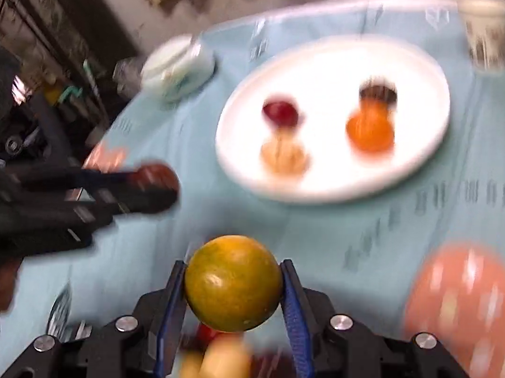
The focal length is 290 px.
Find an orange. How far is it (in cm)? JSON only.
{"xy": [232, 277], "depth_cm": 9.4}
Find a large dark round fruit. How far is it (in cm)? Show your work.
Location: (282, 114)
Opposite edges: (263, 113), (298, 113)
Apparent span = 298 - 263 = 35 px
True span ≈ 3.7 cm
Distance from the camera = focal length × true span / apparent span = 290 × 3.7 / 35 = 30.7 cm
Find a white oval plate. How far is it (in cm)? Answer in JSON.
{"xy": [324, 73], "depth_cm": 33.4}
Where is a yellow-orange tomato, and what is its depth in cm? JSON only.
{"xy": [368, 129], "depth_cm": 21.5}
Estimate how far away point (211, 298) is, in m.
0.09
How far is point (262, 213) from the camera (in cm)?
26.4
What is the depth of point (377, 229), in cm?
20.2
